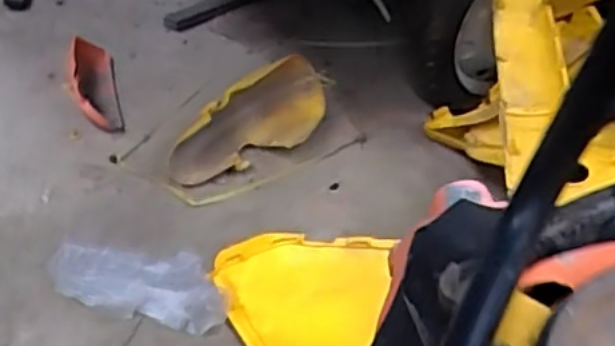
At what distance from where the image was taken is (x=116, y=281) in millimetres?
1079

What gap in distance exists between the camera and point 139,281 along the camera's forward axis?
3.522 feet

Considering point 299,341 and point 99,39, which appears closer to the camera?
point 299,341

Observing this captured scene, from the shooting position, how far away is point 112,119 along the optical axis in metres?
1.34

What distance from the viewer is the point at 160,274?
107.0cm

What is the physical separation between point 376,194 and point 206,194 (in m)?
0.30

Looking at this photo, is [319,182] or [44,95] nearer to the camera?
[319,182]

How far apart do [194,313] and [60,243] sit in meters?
0.26

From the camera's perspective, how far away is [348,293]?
1.05 metres

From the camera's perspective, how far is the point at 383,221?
1.22 meters

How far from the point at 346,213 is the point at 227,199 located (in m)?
0.20

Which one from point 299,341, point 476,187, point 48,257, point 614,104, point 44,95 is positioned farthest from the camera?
point 44,95

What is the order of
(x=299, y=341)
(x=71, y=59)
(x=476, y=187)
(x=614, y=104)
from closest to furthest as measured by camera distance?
(x=614, y=104), (x=476, y=187), (x=299, y=341), (x=71, y=59)

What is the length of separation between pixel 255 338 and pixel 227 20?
2.860 feet

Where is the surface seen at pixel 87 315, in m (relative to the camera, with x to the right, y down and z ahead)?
(-0.315, 0.204, 1.057)

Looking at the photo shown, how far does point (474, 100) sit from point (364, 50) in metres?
0.26

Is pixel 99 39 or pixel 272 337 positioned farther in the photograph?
pixel 99 39

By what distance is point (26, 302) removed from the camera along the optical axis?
1.08 m

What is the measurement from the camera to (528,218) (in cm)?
35.3

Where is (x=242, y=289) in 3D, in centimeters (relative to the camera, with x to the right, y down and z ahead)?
(-9.2, 16.4, 105.0)

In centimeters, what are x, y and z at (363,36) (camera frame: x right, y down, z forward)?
(12.0, -29.1, 159.1)

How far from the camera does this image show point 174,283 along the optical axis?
1.06 m

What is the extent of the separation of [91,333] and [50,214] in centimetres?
25.2
